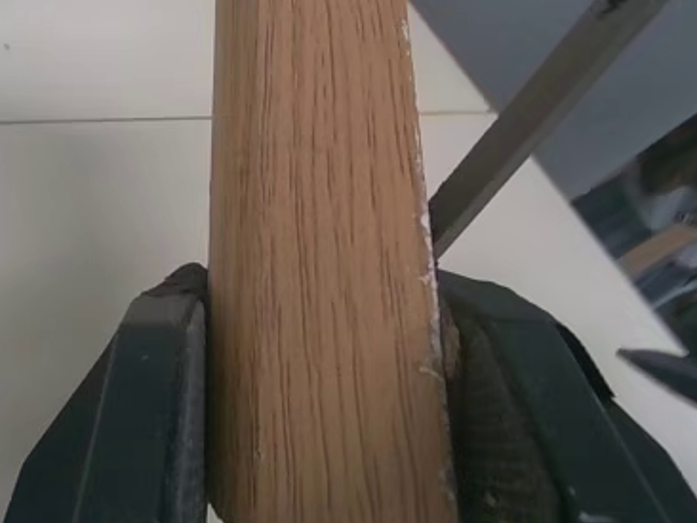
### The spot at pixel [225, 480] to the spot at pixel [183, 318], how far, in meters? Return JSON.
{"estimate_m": 0.019}

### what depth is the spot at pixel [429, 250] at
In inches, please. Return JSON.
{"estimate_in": 3.7}

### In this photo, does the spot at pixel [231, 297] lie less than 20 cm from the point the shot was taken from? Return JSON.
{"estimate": true}

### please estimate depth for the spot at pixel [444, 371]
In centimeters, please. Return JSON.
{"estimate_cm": 8.7}

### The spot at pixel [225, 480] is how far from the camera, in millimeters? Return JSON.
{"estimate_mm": 84}

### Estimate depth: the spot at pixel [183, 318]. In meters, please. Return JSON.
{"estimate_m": 0.083}

